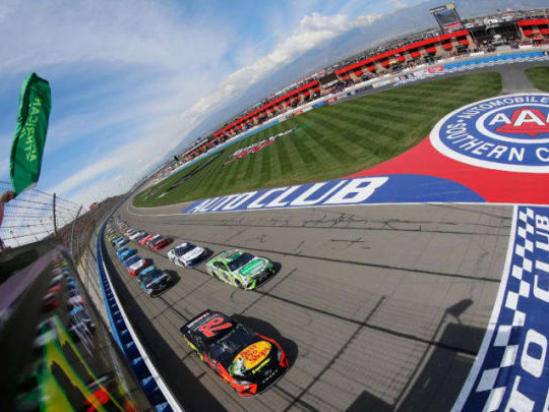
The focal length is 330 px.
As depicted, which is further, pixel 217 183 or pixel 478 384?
pixel 217 183

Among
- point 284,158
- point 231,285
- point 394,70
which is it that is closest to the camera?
point 231,285

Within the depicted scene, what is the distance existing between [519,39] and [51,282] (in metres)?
80.6

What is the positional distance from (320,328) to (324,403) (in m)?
2.85

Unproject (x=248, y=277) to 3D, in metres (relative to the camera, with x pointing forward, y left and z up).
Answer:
(15.53, 1.24, -3.36)

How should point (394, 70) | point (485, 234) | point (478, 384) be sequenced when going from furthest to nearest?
point (394, 70), point (485, 234), point (478, 384)

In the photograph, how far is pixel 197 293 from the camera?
17531 millimetres

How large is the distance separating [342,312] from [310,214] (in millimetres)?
10514

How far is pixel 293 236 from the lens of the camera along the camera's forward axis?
19.8 metres

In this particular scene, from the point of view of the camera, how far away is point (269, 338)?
1173 cm

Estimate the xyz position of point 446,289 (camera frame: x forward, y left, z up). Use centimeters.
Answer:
(1161, -588, -286)

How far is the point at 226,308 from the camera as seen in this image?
15015 mm

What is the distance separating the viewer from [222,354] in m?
10.8

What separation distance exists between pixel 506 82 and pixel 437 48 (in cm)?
4184

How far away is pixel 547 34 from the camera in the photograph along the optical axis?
60374mm

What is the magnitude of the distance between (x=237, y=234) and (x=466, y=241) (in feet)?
47.7

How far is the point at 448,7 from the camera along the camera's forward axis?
67.2 m

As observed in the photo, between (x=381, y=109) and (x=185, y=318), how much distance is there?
33863mm

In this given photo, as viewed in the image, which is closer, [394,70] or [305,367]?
[305,367]

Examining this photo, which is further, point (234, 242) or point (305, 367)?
point (234, 242)

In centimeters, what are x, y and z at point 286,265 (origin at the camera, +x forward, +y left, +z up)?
(1693, -58, -302)

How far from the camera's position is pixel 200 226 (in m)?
30.7

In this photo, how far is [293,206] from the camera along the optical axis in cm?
2465
